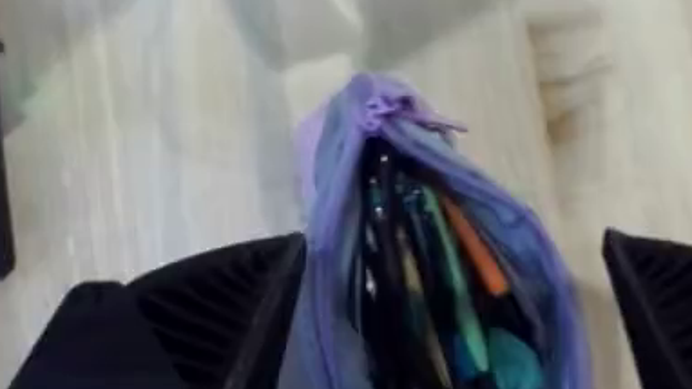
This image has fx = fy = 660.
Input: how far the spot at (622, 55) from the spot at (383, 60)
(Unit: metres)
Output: around 0.135 metres
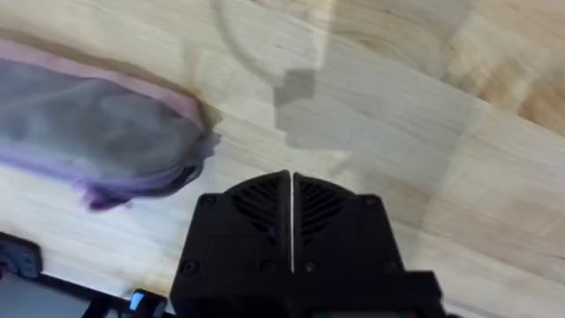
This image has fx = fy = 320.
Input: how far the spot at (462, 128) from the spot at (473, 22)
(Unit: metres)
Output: around 0.080 metres
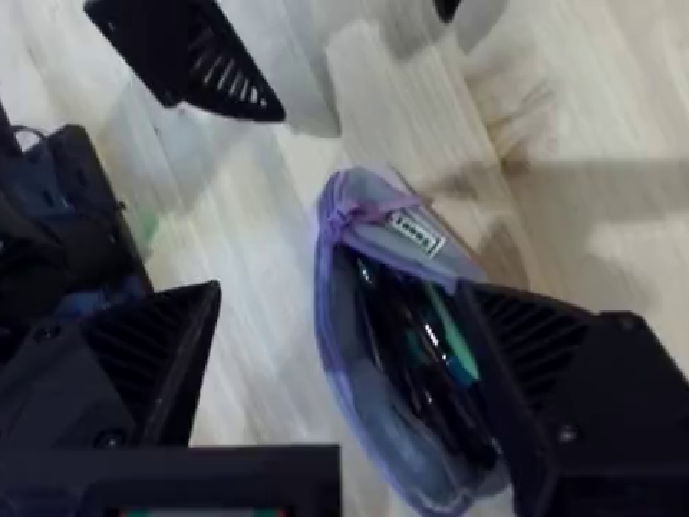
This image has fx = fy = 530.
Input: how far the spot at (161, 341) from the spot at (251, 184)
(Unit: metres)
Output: around 0.261 metres
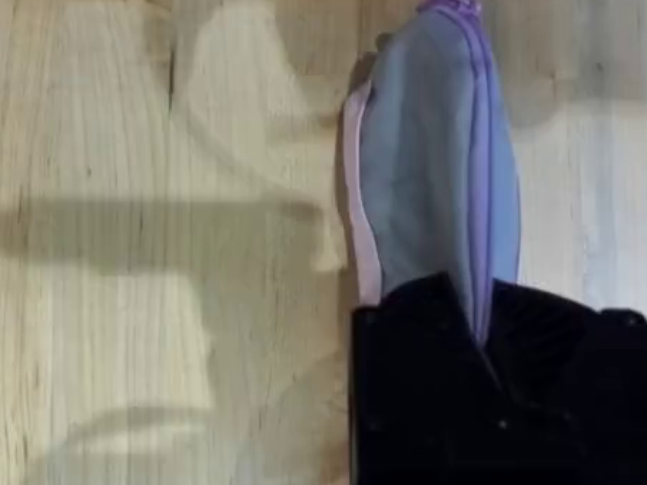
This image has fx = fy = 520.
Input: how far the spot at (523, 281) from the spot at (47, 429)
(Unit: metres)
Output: around 0.243 metres
